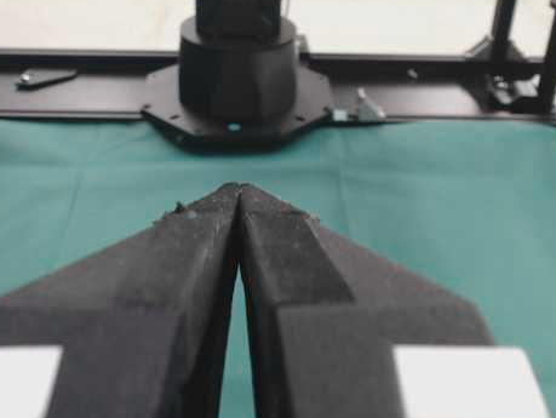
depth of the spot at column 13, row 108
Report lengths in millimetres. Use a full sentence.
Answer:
Looking through the camera, the spot at column 13, row 108 is about 686mm away.
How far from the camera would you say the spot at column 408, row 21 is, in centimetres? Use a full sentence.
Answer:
The spot at column 408, row 21 is at a depth of 285.9cm.
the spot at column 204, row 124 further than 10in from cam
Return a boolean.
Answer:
true
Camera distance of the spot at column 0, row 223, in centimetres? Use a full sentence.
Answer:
From the viewpoint of this photo, the spot at column 0, row 223 is 54.5cm away.
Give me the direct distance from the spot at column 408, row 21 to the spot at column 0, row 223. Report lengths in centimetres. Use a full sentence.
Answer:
The spot at column 0, row 223 lies at a distance from the spot at column 408, row 21 of about 251.3cm.
